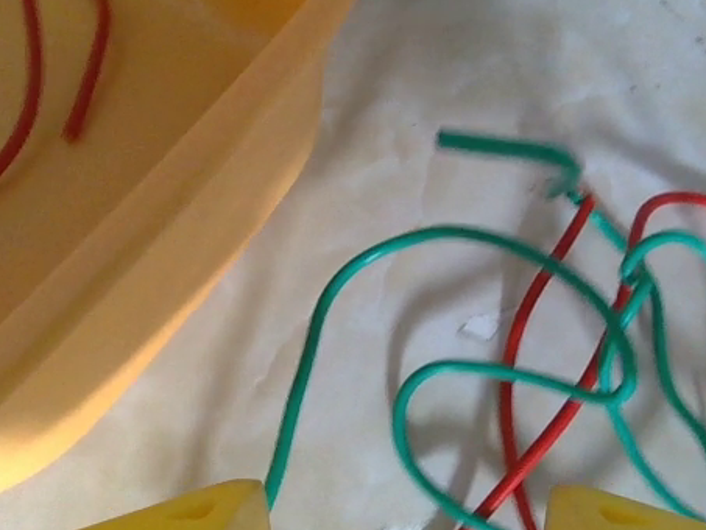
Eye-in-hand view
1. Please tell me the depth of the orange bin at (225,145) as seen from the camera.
0.089 meters
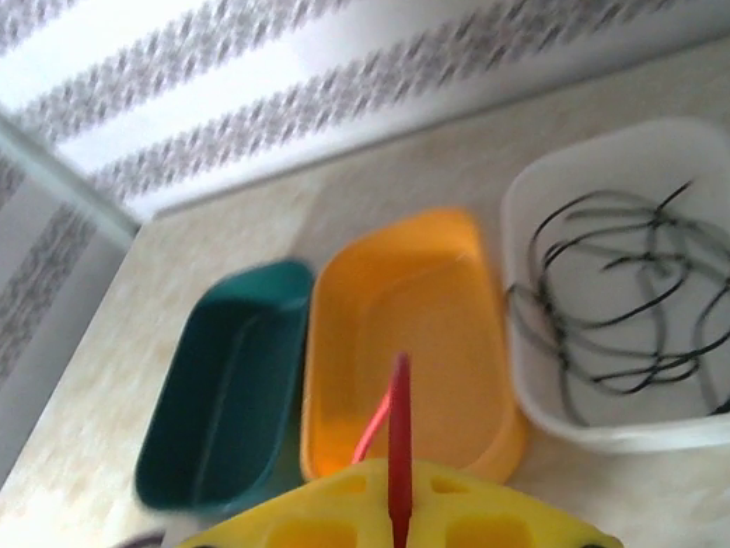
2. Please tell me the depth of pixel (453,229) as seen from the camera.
0.488 meters
